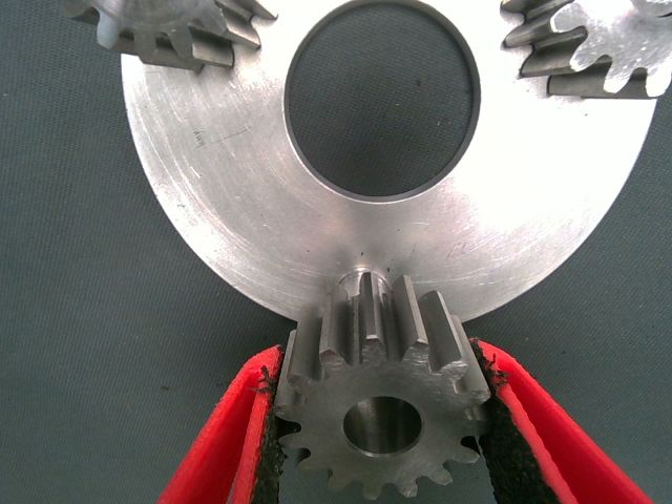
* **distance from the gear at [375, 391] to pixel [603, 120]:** 0.090 metres.
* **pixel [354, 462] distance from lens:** 0.081 metres.
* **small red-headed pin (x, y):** Not visible.
